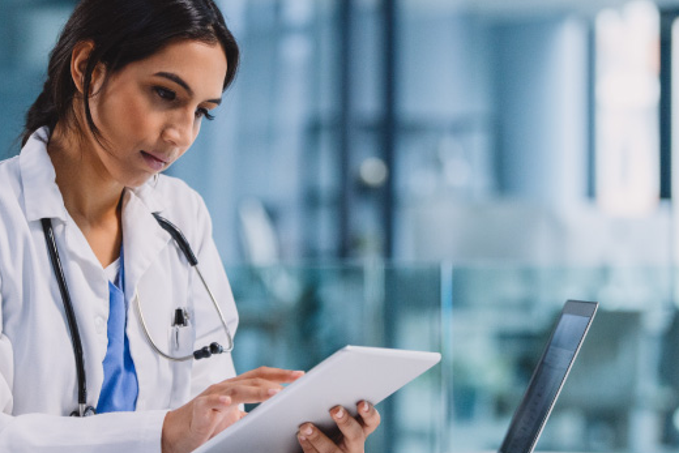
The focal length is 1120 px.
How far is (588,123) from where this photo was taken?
914 cm

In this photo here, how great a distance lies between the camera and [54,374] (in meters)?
1.51

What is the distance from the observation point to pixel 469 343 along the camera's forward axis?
3655 millimetres

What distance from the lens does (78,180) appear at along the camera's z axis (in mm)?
1666

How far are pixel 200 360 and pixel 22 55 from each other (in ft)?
10.6

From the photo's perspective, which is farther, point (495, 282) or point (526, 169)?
point (526, 169)

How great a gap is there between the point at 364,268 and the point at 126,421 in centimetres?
221

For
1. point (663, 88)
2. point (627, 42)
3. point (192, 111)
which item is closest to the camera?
point (192, 111)

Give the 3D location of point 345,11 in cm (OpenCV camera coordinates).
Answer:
(3, -101, 522)

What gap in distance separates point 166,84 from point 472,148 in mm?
7560

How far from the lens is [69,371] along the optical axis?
60.2 inches

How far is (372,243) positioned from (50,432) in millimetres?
4571

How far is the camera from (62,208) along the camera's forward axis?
1568 millimetres

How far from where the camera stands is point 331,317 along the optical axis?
3.53 meters

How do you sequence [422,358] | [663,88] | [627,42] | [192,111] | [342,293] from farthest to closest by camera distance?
[627,42] → [663,88] → [342,293] → [192,111] → [422,358]

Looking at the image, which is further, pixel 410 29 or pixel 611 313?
pixel 410 29

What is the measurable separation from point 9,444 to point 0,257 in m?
0.29

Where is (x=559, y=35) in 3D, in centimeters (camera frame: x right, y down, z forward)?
(180, -156, 919)

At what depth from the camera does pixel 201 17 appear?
1608mm

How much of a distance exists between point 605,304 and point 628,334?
0.15m

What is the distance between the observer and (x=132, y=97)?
1560mm

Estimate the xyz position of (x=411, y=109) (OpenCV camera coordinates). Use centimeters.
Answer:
(57, -93, 883)

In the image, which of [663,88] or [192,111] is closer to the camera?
[192,111]
